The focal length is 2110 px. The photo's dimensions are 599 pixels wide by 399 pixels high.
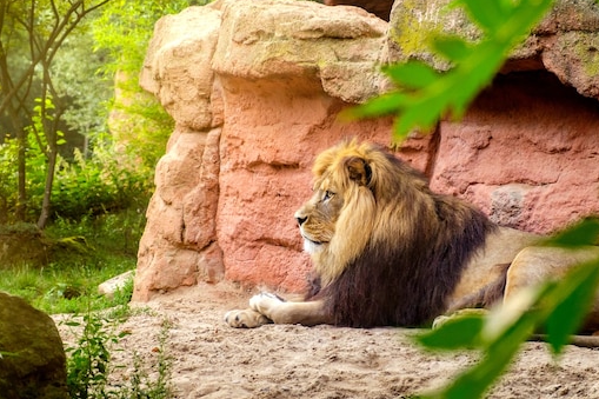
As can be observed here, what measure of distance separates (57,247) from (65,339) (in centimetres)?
983

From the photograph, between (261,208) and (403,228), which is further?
(261,208)

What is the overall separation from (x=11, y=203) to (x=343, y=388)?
50.9ft

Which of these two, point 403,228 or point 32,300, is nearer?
point 403,228

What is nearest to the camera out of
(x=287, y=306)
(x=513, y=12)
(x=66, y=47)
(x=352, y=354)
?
(x=513, y=12)

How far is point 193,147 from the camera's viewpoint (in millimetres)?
17326

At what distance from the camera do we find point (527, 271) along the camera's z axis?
11.6 meters

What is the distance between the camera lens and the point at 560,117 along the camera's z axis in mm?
14087

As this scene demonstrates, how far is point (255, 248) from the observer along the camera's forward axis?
54.6 ft

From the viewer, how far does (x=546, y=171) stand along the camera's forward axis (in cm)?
1409

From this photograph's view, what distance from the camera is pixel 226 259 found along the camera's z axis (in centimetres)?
1693

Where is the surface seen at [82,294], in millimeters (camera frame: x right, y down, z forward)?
(-1868, 822, 18220)

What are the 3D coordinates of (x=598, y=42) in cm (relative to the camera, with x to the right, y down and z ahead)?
(180, -94, 1268)

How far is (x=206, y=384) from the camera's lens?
32.9 feet

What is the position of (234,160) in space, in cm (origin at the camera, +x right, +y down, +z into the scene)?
(-52, -31, 1682)

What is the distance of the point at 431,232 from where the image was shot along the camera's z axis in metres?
13.5

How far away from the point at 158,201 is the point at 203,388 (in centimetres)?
790

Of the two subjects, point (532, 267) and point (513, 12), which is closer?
point (513, 12)

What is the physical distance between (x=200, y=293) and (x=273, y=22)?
2.43m

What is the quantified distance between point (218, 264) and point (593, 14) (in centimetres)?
532

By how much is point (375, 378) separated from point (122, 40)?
19.7 m

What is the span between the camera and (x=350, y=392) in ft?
31.3

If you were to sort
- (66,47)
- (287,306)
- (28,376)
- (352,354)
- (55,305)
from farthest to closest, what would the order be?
(66,47) > (55,305) > (287,306) > (352,354) > (28,376)
